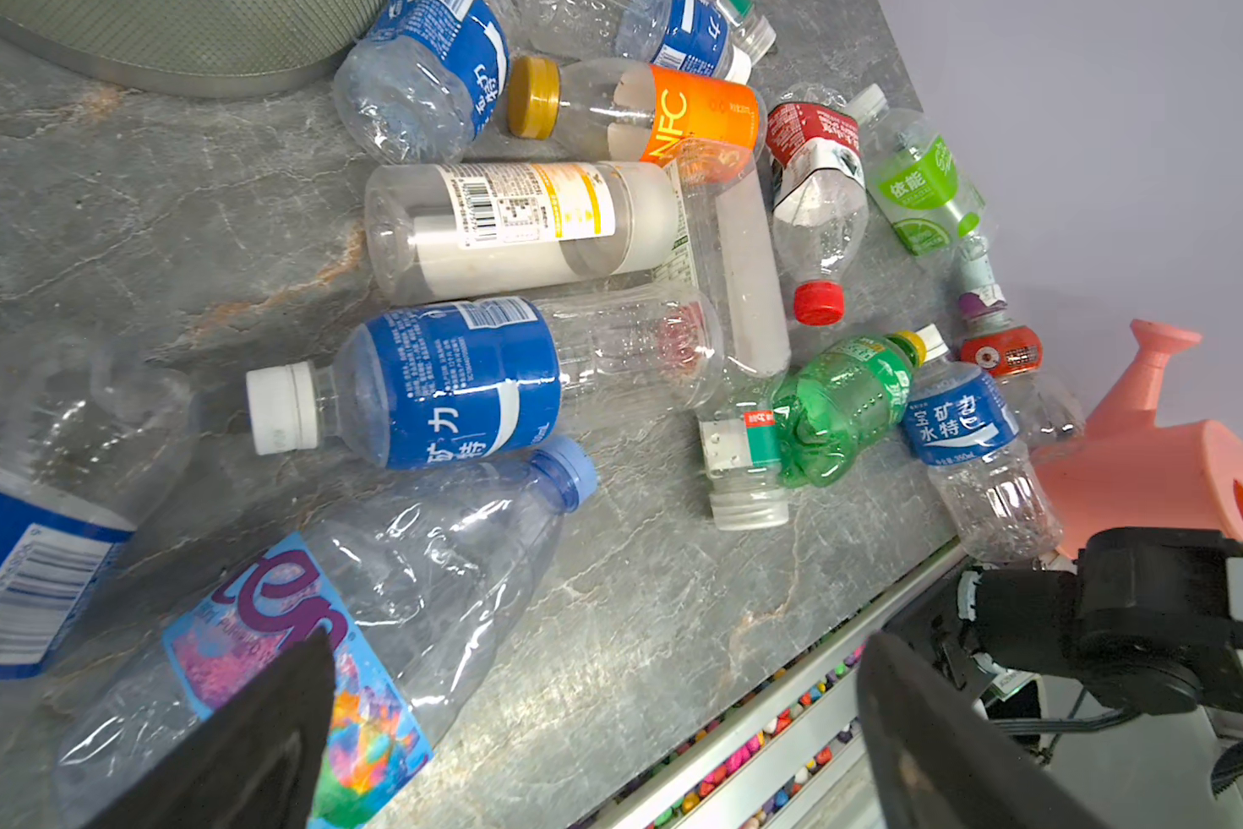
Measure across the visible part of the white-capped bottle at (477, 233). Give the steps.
True span ≈ 15.7 cm
Endpoints: (367, 236), (675, 228)
Apparent span = sqrt((675 - 367)^2 + (236 - 228)^2) = 308 px
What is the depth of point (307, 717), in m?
0.088
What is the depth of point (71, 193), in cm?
23.1
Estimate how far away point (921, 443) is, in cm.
42.2
